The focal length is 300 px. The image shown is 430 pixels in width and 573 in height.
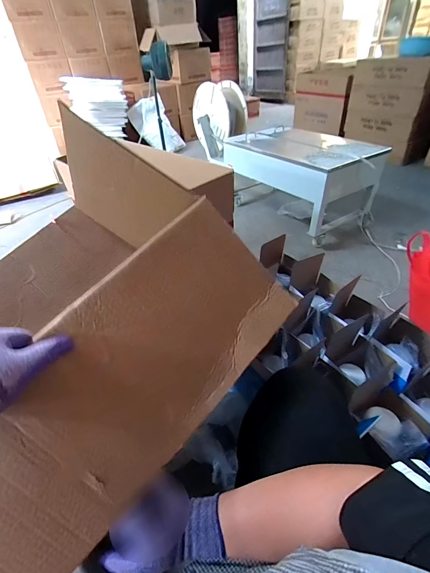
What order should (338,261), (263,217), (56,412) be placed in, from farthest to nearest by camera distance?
(263,217) → (338,261) → (56,412)

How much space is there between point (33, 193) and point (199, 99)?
143.2 centimetres

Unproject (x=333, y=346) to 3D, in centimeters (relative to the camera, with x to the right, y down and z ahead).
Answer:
(33.7, 17.1, 84.3)

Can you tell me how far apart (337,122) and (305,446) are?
261.6cm

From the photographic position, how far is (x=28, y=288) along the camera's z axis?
29.00 inches

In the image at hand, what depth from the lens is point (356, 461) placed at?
0.485 metres

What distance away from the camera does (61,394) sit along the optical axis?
34.5 cm

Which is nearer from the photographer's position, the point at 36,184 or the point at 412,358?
the point at 412,358

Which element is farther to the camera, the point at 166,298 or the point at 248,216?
the point at 248,216

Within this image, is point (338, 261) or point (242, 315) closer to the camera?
point (242, 315)

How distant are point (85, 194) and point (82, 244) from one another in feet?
0.482

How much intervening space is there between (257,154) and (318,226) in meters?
0.548

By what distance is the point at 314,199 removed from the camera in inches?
57.11

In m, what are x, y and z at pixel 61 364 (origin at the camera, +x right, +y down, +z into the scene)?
(-0.180, 0.092, 0.348)

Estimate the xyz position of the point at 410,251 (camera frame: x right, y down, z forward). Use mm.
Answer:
(657, -117, 997)

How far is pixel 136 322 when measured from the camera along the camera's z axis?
1.257 feet

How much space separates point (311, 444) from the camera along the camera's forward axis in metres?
0.519

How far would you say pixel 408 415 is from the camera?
26.05 inches

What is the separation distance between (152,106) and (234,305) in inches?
104.50

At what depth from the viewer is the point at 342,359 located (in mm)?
828

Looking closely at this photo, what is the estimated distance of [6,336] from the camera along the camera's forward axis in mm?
310

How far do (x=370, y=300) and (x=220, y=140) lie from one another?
1388mm

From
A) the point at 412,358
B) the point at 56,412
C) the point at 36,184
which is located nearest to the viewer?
the point at 56,412
